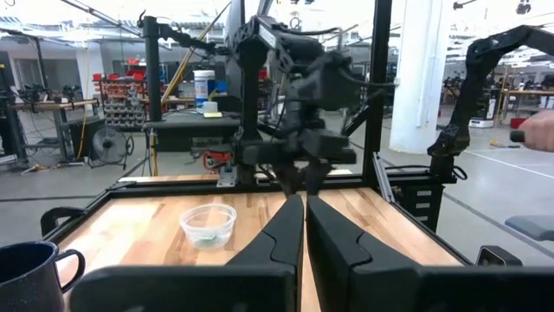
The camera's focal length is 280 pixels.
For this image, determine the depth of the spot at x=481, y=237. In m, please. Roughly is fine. 2.1m
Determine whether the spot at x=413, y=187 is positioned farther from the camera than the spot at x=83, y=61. no
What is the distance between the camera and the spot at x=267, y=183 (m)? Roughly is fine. 0.8m
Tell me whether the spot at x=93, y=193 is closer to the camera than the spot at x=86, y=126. yes
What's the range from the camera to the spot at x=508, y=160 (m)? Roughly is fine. 3.7m
